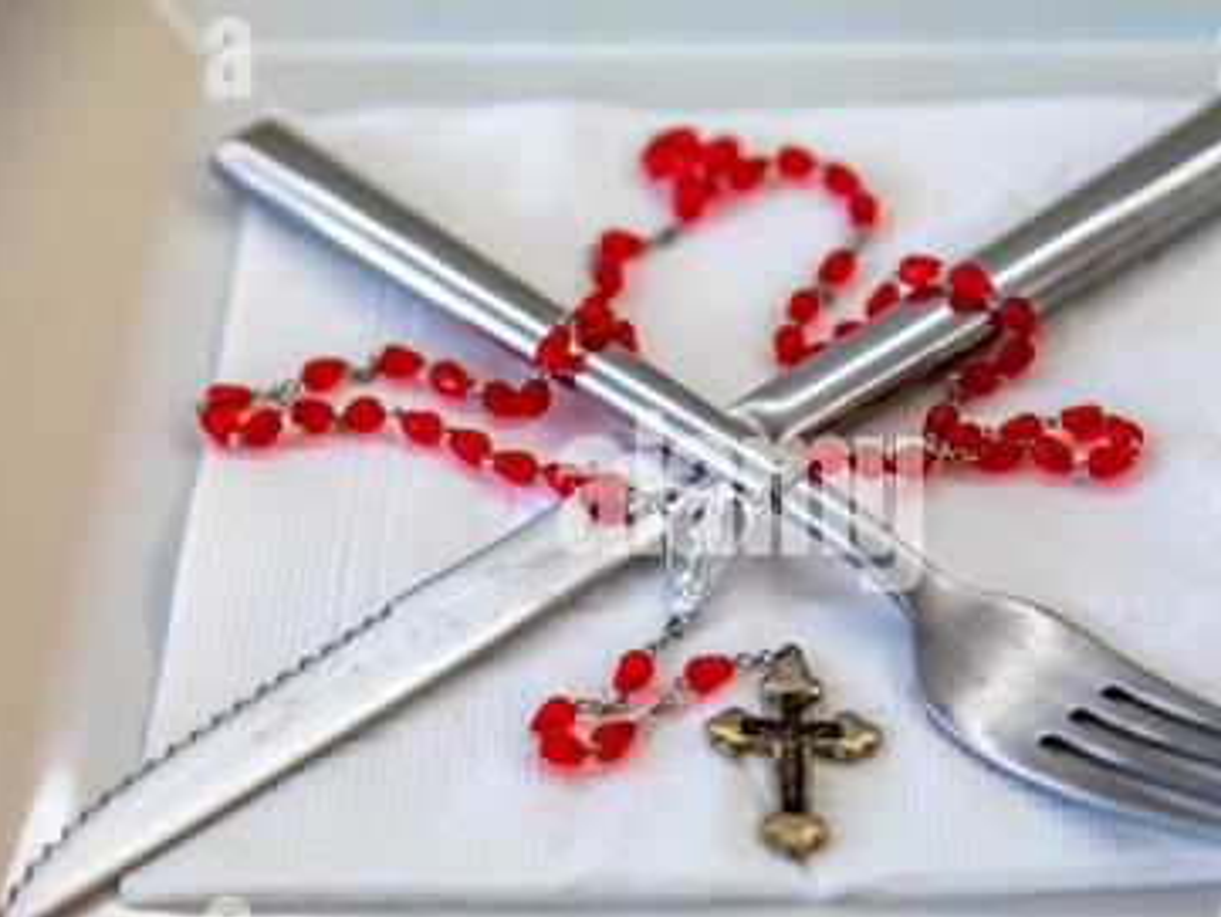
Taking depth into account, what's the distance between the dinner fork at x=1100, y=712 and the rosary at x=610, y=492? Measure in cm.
7.4 centimeters
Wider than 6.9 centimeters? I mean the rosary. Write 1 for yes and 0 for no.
1
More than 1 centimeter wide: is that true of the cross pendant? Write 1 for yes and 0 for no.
1
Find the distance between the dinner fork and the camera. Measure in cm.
34.7 centimeters
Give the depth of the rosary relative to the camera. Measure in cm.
36.9 centimeters
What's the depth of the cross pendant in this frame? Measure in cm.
34.7 centimeters
